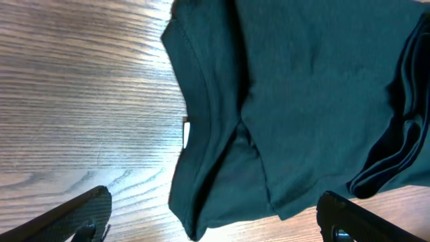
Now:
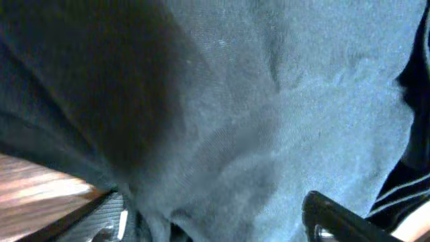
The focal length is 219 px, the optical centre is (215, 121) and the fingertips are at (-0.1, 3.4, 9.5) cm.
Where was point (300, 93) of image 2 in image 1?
[323, 78]
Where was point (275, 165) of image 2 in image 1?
[301, 116]
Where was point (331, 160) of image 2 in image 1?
[335, 125]
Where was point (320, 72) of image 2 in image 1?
[336, 69]
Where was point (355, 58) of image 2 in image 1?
[358, 67]
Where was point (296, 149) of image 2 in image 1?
[315, 111]
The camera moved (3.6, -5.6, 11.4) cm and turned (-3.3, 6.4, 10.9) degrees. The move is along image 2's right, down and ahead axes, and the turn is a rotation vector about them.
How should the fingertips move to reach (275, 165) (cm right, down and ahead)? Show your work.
In image 1: (301, 116)
Lens distortion: small
Corrected for the turn = (301, 116) rotated by (3.3, -6.4, -10.9) degrees = (271, 90)
Shift in y = 90 - 165 = -75 px
Pixels from centre = 90 - 121 = -31 px
Depth = (focal length × move down - pixels from centre × move ahead) / shift = (219 × (-5.6) - (-31) × 11.4) / (-75) = (-1226.4 - (-353.4)) / (-75) = -873 / (-75) = 11.6 cm
Right of the camera = (x - centre x) × depth / focal length = (275 - 215) × 11.6 / 219 = 3.2 cm
Down from the camera = (y - centre y) × depth / focal length = (165 - 121) × 11.6 / 219 = 2.3 cm
Offset = (right, down, depth) - fingertips = (3.2, 2.3, 11.6) - (-0.1, 3.4, 9.5) = (3.3, -1.1, 2.1) cm
Between the fingers? no
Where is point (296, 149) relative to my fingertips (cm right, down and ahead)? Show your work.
In image 1: (315, 111)
Lens distortion: small
Corrected for the turn = (315, 111) rotated by (3.3, -6.4, -10.9) degrees = (283, 83)
Shift in y = 83 - 149 = -66 px
Pixels from centre = 83 - 121 = -38 px
Depth = (focal length × move down - pixels from centre × move ahead) / shift = (219 × (-5.6) - (-38) × 11.4) / (-66) = (-1226.4 - (-433.2)) / (-66) = -793.2 / (-66) = 12.0 cm
Right of the camera = (x - centre x) × depth / focal length = (296 - 215) × 12.0 / 219 = 4.4 cm
Down from the camera = (y - centre y) × depth / focal length = (149 - 121) × 12.0 / 219 = 1.5 cm
Offset = (right, down, depth) - fingertips = (4.4, 1.5, 12.0) - (-0.1, 3.4, 9.5) = (4.5, -1.9, 2.5) cm
Between the fingers? no
